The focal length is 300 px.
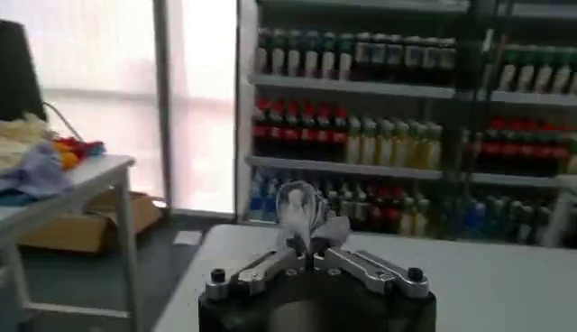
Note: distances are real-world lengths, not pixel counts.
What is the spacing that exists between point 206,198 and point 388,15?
5.142 feet

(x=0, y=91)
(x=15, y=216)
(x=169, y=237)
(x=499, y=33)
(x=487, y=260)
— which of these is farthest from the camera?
(x=169, y=237)

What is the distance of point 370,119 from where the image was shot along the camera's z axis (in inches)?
54.13

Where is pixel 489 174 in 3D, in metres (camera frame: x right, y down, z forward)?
(0.880, 0.021, 1.295)

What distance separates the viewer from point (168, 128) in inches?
77.06

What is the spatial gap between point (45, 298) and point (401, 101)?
6.586 feet

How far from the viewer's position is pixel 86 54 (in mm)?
1870

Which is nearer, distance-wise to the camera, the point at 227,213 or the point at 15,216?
the point at 15,216

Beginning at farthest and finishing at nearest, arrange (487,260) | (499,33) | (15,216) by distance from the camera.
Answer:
(499,33), (15,216), (487,260)

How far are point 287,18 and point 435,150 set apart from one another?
95.8cm

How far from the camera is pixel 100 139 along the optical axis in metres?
2.023

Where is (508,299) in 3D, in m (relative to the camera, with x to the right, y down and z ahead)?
(0.334, 0.197, 0.450)

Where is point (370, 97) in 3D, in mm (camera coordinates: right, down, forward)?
(428, -382, 1578)

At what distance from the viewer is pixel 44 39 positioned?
73.00 inches

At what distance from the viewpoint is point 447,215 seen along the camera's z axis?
131.0 cm

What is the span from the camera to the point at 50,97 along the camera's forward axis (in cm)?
195.7

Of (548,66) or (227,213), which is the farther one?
(227,213)

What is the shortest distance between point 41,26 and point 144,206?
50.35 inches

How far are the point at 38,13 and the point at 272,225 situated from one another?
6.367 ft

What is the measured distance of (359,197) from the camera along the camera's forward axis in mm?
1375

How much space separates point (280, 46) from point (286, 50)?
27mm

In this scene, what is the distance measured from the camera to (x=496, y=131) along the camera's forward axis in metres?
1.311
